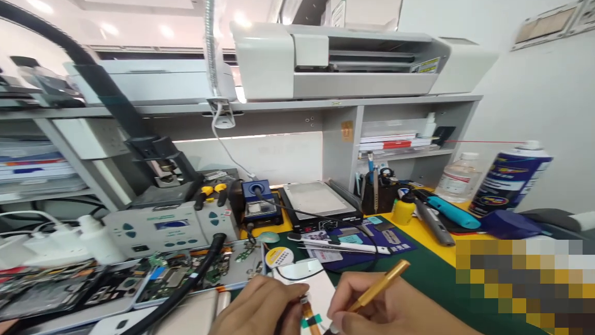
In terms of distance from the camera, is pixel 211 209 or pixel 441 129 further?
pixel 441 129

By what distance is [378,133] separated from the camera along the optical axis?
41.4 cm

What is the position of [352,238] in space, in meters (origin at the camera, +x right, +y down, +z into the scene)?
(0.111, 0.189, 0.334)

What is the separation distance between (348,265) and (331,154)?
0.370 m

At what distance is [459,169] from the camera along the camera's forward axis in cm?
44.6

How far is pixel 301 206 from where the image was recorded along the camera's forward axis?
1.222 ft

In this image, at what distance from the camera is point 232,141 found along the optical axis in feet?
1.556

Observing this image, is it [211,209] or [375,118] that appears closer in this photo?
[211,209]

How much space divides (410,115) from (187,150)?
66.8 cm

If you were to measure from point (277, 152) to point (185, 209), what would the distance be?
33.4cm

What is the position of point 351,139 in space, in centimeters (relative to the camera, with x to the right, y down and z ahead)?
(12.4, -8.7, 39.3)

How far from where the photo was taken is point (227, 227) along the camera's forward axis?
29.9cm

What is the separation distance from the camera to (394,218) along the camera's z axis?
39.2 cm

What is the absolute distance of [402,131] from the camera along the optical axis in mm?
427

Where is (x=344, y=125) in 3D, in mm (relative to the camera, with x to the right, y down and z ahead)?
(113, -133, 406)

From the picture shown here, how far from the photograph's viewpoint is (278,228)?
378 millimetres

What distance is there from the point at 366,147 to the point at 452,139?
277 millimetres

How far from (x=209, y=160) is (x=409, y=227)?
0.565 meters

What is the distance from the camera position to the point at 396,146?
40.8 cm

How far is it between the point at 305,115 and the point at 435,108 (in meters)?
0.380
